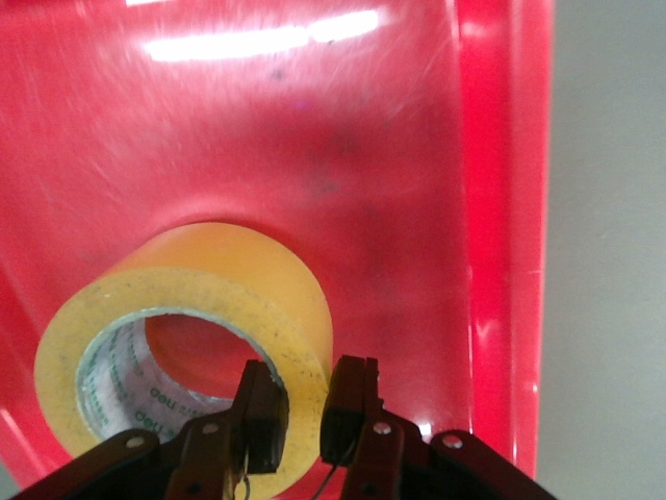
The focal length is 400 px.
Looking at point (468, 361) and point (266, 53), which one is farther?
point (468, 361)

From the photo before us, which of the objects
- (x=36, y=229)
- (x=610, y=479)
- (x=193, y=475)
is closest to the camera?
(x=193, y=475)

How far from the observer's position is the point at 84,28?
0.152 metres

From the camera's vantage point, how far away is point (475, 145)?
17.2 centimetres

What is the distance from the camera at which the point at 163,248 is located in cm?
14.3

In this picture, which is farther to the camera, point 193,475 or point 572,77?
point 572,77

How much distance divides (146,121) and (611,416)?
305 mm

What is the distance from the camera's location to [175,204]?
17.9 centimetres

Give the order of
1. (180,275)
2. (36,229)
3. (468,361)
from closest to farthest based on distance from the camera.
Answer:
(180,275), (36,229), (468,361)

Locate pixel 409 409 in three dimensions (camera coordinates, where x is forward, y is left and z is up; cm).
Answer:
(23.3, -4.3, -9.2)

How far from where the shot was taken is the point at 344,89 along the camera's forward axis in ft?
0.545

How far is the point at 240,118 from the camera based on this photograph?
6.60 inches

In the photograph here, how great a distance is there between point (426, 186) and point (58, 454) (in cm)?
22.9

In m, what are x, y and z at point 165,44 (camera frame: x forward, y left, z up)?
(0.155, 0.066, 0.081)

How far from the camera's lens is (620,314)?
21.9 cm

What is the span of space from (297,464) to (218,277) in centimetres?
7.7

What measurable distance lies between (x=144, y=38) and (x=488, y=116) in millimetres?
138

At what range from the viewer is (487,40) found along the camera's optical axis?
0.496 ft

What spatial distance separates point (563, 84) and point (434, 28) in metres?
0.062

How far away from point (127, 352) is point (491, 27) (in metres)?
0.197

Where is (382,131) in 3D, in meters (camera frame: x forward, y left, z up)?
(0.173, -0.020, 0.052)

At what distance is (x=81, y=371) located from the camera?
13.7 centimetres

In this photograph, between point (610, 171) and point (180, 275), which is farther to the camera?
point (610, 171)
